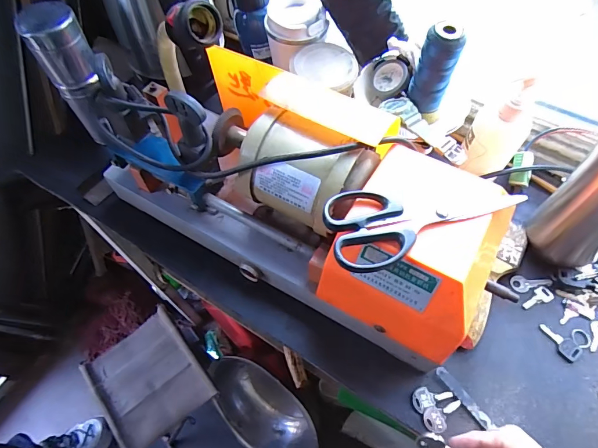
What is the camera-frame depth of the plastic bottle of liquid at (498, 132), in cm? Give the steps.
Opposite edges: (525, 78), (477, 175)
Actual size parallel to the image plane ≈ 12.9 cm
Size in pixels = √((525 − 477)² + (175 − 78)²) = 108 px
Focal length ≈ 390 px
Depth = focal length × actual size ÷ size in pixels = 390 × 12.9 ÷ 108 = 46.6 cm
